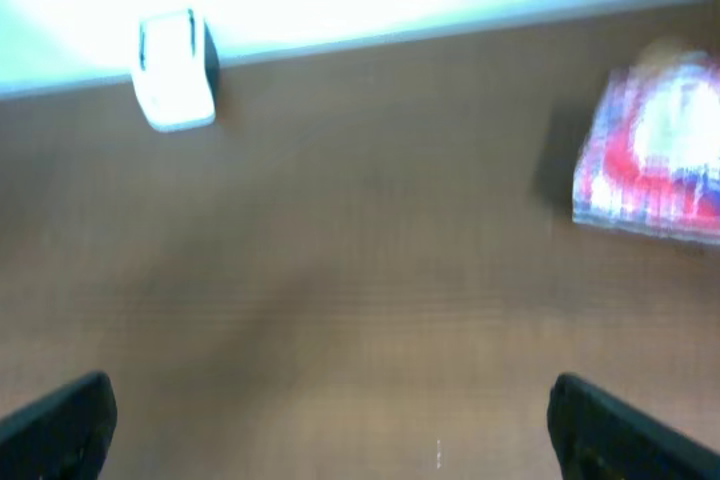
Input: Sideways move to line up with the pink package @ 667,167, please. Measure in cm. Use a full sentence.
Output: The sideways correction needed to align the end effector with the pink package @ 667,167 is 23.9 cm to the right.
Input: How far must you still advance to be level with the pink package @ 667,167 (cm)? Use a full sentence.
Output: The approach depth from the fingertips to the pink package @ 667,167 is about 22.6 cm.
